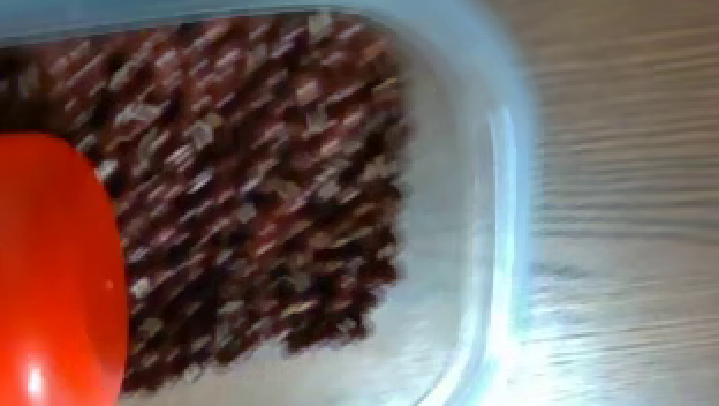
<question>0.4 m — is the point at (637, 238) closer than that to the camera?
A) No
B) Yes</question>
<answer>B) Yes</answer>
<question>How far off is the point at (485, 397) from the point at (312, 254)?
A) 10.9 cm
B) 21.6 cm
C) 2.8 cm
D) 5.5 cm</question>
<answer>A) 10.9 cm</answer>
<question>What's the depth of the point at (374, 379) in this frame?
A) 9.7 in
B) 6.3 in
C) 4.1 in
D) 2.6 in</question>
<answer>A) 9.7 in</answer>
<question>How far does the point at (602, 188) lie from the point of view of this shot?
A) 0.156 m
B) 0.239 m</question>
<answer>B) 0.239 m</answer>
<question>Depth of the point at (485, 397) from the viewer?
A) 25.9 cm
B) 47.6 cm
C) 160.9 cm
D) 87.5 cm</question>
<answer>A) 25.9 cm</answer>
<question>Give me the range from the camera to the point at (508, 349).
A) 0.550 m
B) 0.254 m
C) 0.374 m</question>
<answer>B) 0.254 m</answer>
